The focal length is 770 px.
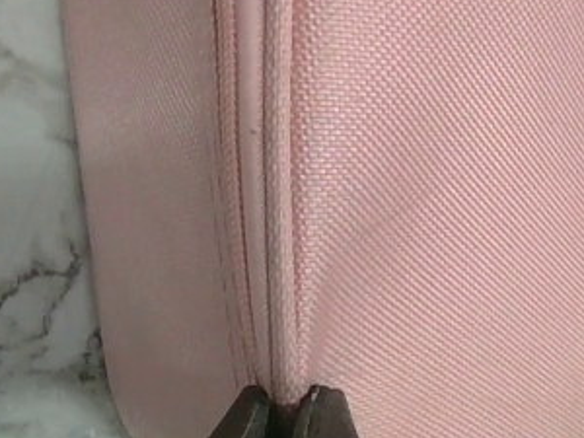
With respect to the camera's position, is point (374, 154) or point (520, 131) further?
point (520, 131)

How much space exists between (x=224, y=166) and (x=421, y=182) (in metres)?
0.039

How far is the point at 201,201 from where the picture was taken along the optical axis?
151 mm

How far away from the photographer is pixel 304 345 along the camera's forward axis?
0.448ft

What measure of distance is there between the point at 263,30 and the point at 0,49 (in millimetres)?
95

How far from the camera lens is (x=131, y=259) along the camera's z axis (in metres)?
0.182

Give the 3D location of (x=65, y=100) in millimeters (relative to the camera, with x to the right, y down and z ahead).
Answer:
(-59, -31, 208)

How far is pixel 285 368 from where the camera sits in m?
0.135

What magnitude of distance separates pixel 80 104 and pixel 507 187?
0.340ft

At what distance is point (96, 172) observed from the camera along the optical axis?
0.191 meters

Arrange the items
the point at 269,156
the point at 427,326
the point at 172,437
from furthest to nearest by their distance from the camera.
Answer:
the point at 172,437 → the point at 427,326 → the point at 269,156

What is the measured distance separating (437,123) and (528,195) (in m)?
0.034

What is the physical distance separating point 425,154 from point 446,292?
0.096 ft

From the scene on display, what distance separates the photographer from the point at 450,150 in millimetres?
155

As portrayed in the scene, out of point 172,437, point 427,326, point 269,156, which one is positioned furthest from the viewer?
point 172,437

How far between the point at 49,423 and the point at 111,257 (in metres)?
0.053

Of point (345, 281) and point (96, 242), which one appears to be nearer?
point (345, 281)

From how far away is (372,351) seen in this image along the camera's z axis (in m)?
0.147

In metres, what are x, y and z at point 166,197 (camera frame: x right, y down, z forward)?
(-0.026, -0.004, 0.163)

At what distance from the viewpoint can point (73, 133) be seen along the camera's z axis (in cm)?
20.9

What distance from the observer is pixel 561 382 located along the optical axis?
0.185m

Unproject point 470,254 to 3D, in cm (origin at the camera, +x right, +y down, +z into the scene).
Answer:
(3.8, 0.8, 16.1)
